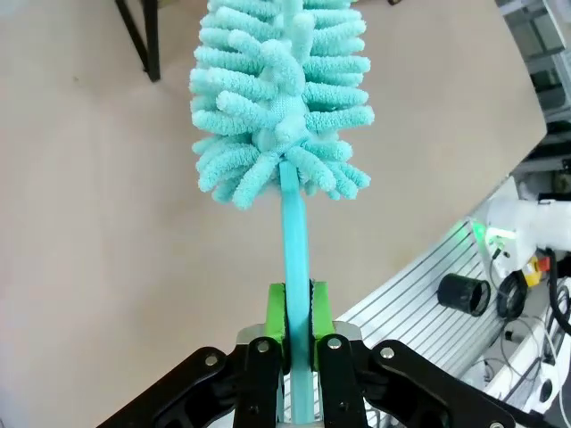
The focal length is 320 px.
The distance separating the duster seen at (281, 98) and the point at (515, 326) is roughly 104.0 centimeters.
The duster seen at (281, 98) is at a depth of 10.2 centimeters.
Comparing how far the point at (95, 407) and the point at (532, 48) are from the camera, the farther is the point at (532, 48).
